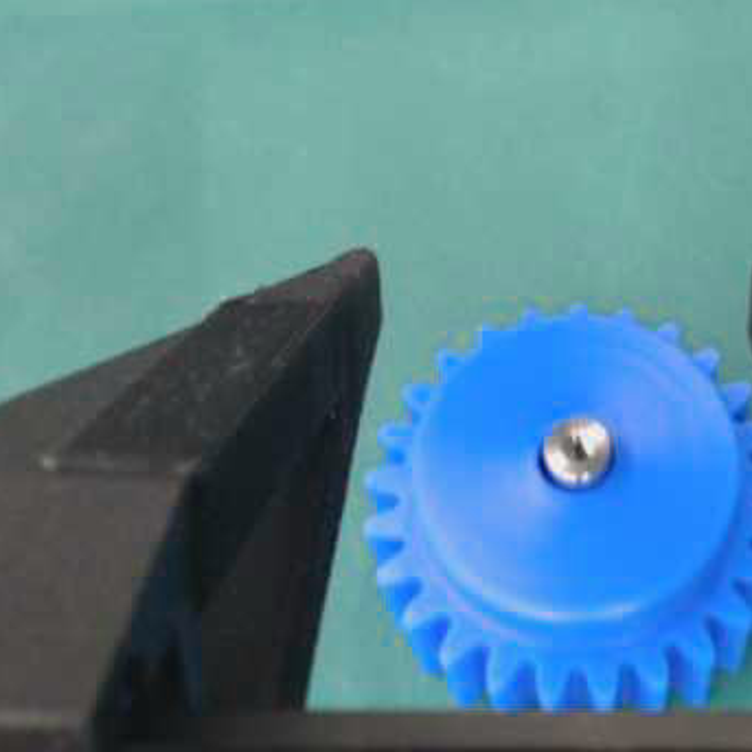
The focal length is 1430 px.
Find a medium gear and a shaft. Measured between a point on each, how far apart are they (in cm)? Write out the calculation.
Medium gear: at (579, 522), depth ≈ 24.6 cm
Shaft: at (575, 452), depth ≈ 25.1 cm
Difference across the image ≈ 1.1 cm
Depth difference = 25.1 - 24.6 = 0.5 cm
Distance = √(difference across the image² + depth difference²) = √(1.1² + 0.5²) = 1.2 cm
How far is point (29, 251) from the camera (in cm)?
33.0
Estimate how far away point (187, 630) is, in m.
0.10
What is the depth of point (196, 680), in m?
0.10
